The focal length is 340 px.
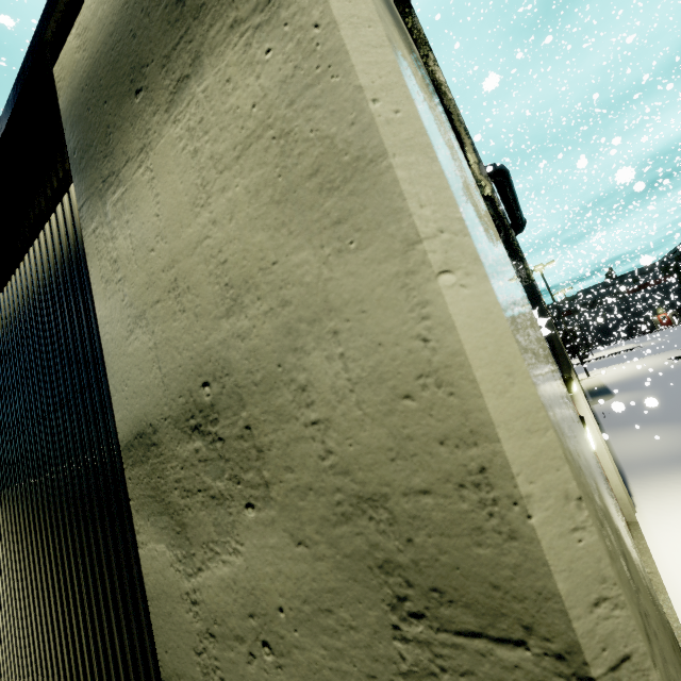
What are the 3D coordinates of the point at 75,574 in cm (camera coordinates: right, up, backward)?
(-121, -107, -155)

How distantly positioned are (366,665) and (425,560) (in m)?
0.20

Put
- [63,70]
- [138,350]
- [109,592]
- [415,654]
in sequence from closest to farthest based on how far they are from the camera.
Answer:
1. [415,654]
2. [138,350]
3. [63,70]
4. [109,592]

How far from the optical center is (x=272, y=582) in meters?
0.59

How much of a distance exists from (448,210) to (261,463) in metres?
0.51

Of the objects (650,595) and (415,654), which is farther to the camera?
(650,595)

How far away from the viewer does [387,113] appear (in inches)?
19.1

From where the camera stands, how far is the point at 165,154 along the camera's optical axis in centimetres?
77

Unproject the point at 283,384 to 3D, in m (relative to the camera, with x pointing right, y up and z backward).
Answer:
(-0.10, -0.07, -0.58)

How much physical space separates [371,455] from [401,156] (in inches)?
16.5

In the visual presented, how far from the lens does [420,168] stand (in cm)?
47

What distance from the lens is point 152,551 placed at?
0.80 m

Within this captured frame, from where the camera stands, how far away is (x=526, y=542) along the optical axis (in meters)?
0.38

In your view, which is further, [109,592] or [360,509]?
[109,592]

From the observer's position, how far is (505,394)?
409mm

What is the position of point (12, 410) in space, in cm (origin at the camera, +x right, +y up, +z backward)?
(-197, -42, -204)

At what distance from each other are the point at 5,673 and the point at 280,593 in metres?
3.01

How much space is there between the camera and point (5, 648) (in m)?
2.13

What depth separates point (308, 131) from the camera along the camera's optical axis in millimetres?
544

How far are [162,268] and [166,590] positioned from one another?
728 mm

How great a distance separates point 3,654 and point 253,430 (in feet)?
10.2

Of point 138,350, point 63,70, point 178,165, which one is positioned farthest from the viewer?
point 63,70

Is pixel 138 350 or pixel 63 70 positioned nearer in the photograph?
pixel 138 350
